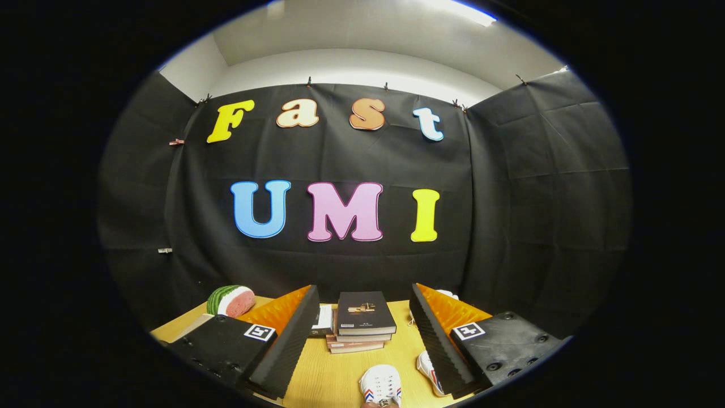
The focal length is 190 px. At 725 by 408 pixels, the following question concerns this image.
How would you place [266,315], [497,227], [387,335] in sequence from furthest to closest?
[497,227] > [387,335] > [266,315]

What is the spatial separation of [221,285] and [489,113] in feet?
6.921

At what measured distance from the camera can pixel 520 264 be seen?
0.707m

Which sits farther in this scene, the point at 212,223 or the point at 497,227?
the point at 497,227

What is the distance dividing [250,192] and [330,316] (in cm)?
76.8

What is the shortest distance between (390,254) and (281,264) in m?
0.569

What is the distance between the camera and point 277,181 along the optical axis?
0.848m

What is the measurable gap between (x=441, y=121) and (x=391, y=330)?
1.286 metres

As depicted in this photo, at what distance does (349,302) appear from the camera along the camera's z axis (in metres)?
0.574

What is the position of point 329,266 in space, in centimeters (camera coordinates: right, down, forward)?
(-18.9, 31.4, 88.4)

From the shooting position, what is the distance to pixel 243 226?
820 mm

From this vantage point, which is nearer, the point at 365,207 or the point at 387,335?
the point at 387,335

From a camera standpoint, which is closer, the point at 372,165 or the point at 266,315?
the point at 266,315

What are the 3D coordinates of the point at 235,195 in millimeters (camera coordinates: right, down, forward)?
(-706, -99, 809)

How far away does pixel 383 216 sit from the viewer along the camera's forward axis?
0.935m

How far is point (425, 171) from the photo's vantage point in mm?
979

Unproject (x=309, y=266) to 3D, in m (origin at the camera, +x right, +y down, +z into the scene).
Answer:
(-0.292, 0.319, 0.868)

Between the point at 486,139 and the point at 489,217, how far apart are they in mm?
587

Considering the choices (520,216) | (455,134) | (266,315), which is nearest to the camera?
(266,315)

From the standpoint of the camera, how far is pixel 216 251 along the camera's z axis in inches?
30.04

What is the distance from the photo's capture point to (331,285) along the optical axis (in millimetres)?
877

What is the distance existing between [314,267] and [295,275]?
0.118 metres

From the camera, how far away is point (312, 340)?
0.445 m
